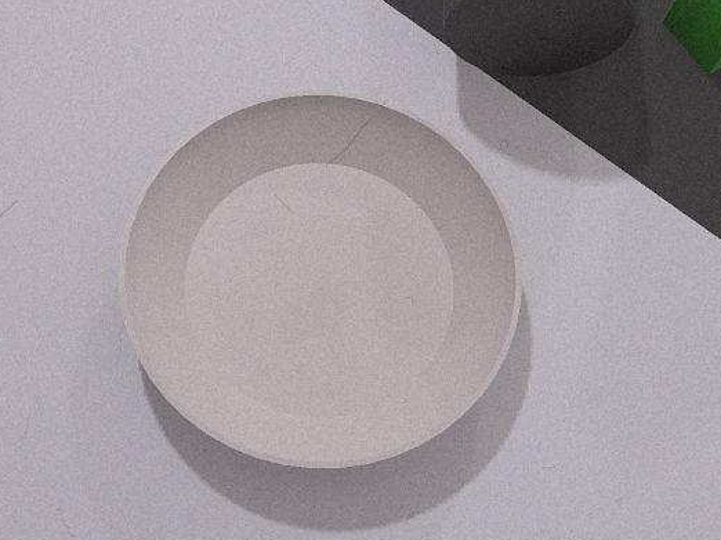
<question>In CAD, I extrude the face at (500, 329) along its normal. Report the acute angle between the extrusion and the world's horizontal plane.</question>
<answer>approximately 40°</answer>
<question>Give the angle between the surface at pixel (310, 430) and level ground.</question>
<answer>approximately 39°</answer>
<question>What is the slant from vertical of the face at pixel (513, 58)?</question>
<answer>approximately 0°</answer>
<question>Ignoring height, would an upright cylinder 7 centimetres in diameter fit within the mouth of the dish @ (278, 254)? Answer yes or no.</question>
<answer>yes</answer>
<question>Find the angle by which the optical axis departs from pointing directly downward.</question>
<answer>approximately 21°</answer>
